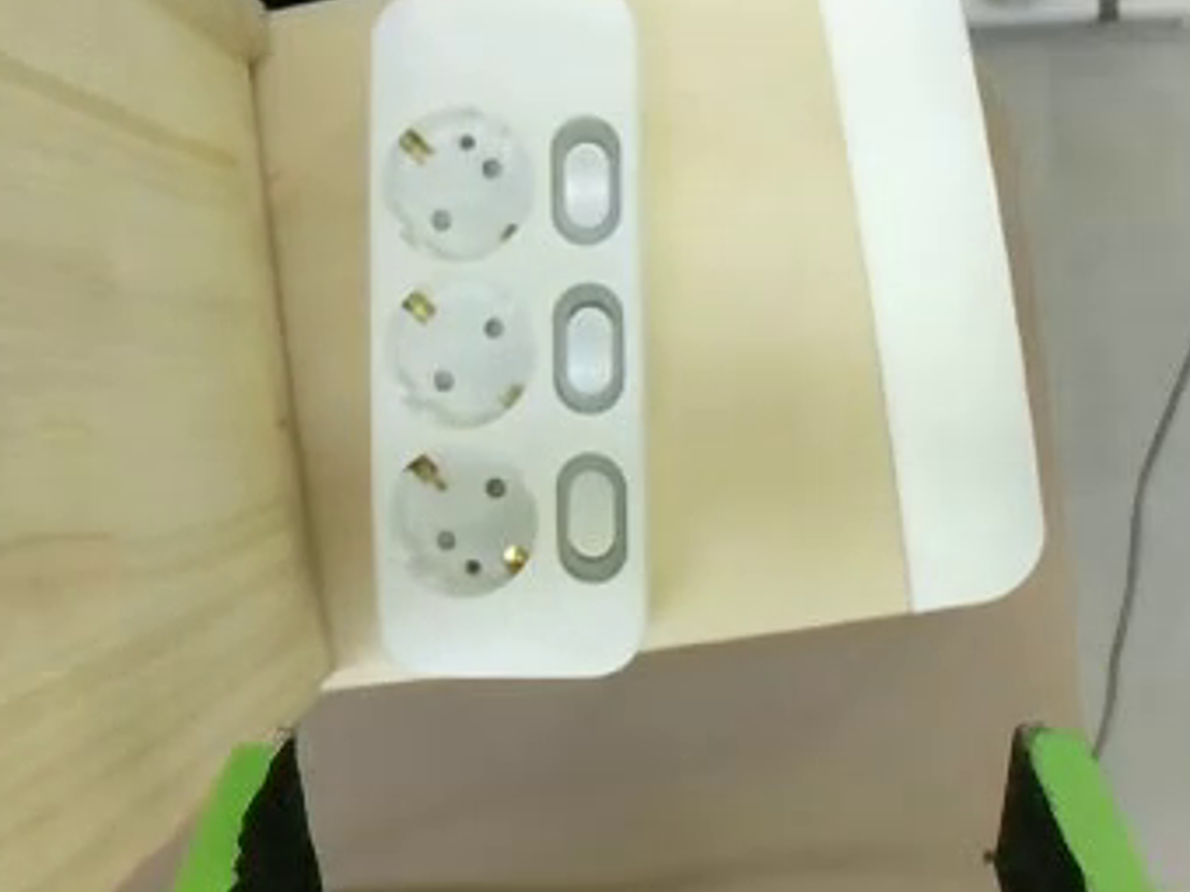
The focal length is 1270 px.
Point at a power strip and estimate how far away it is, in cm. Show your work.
Pixel: (502, 225)
Opposite edges: (373, 327), (643, 323)
Span in pixels = sqrt((643 - 373)**2 + (327 - 323)**2) = 270 px
True span ~ 6.8 cm
Distance from the camera = focal length * true span / span in pixels = 1270 * 6.8 / 270 = 32.0 cm
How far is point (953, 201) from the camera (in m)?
0.343
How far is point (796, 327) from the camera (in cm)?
34.7
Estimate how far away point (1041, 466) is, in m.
0.363
